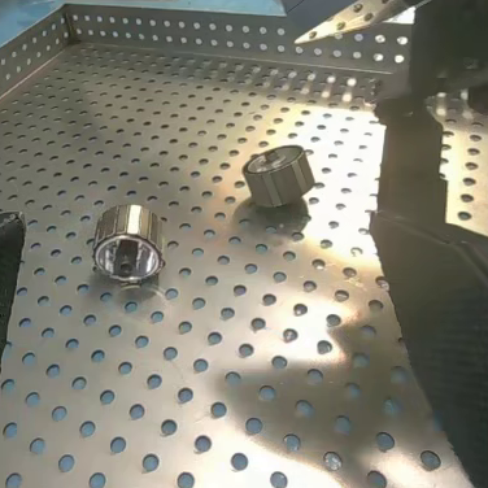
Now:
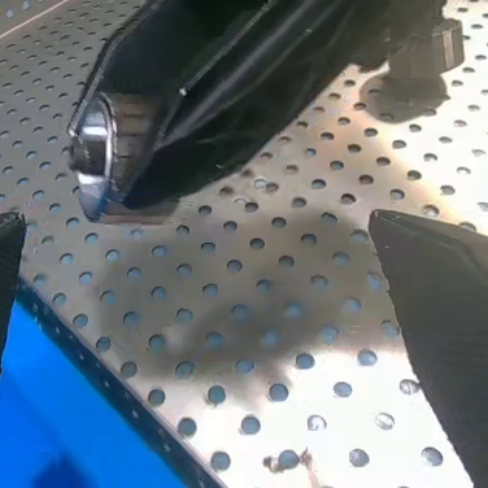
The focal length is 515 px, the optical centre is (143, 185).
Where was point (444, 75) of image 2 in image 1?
[303, 192]
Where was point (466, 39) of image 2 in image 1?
[311, 150]
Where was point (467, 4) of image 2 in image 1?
[303, 116]
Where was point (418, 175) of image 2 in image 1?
[307, 305]
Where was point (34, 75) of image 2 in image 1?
out of view
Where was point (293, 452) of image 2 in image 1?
out of view
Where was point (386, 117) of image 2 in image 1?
[263, 246]
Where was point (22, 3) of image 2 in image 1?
out of view
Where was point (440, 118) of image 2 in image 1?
[311, 239]
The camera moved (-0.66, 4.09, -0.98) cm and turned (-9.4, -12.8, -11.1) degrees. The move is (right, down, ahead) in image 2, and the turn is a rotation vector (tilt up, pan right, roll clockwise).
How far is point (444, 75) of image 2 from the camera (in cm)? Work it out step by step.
Match in image 1: (303, 192)
Lens distortion: small
With the camera's turn undone = (303, 192) rotated by (9.4, 12.8, 11.1) degrees = (446, 150)
Shift in y = 150 − 75 = 75 px
Pixels from centre = 150 − 185 = -35 px
Depth = (focal length × move down − pixels from centre × move ahead) ÷ shift = (515 × 4.09 − (-35) × (-0.98)) ÷ 75 = (2106.35 − 34.3) ÷ 75 = 2072.05 ÷ 75 = 27.6 cm
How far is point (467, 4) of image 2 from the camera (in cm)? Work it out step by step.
Match in image 1: (303, 116)
Lens distortion: too large to triangulate
Estimated depth ≈ 31.6 cm
